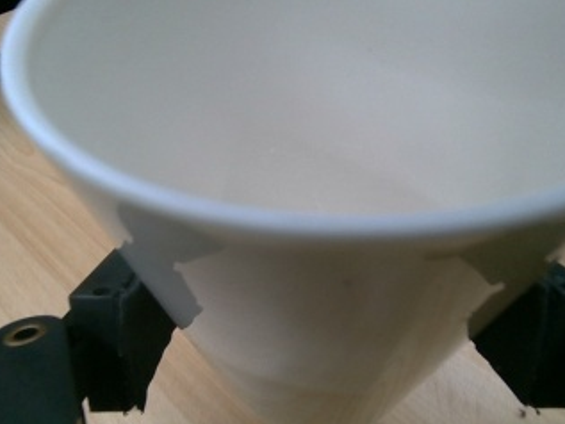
Quick one: how much further out is the spot at pixel 4,187 than the spot at pixel 505,403?
Options: 10 centimeters | 7 centimeters
Answer: 10 centimeters
The spot at pixel 544,312 or the spot at pixel 455,394: which one is farther away from the camera?
Options: the spot at pixel 544,312 | the spot at pixel 455,394
Answer: the spot at pixel 455,394
Guess how far the spot at pixel 419,405 is from the lens.
Options: 38 centimeters | 10 centimeters | 15 centimeters | 24 centimeters
Answer: 15 centimeters
For this image, determine the depth of the spot at pixel 15,154.
Options: 16 centimeters | 27 centimeters
Answer: 27 centimeters
what depth is the spot at pixel 22,337 at
Options: 6 centimeters | 10 centimeters
Answer: 6 centimeters
